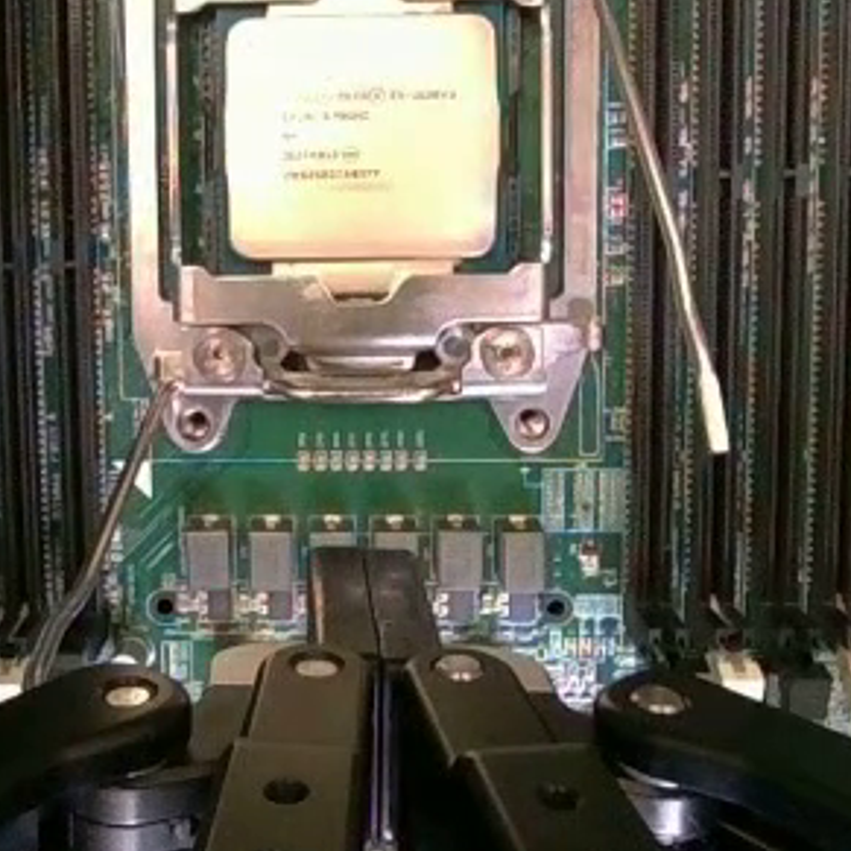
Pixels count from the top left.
For the cpu located at [361, 138], the width is 4.3 centimeters.
Relative to the camera, the cpu located at [361, 138] sits at a depth of 18.0 centimeters.
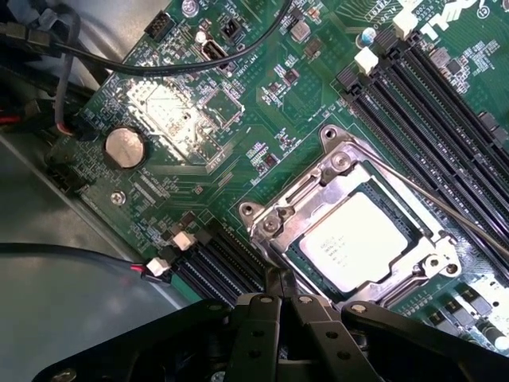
For the round silver coin battery located at [126, 146], the width is 2.1 centimeters.
Relative to the camera, the cpu located at [357, 241] sits at a depth of 15.4 centimeters.
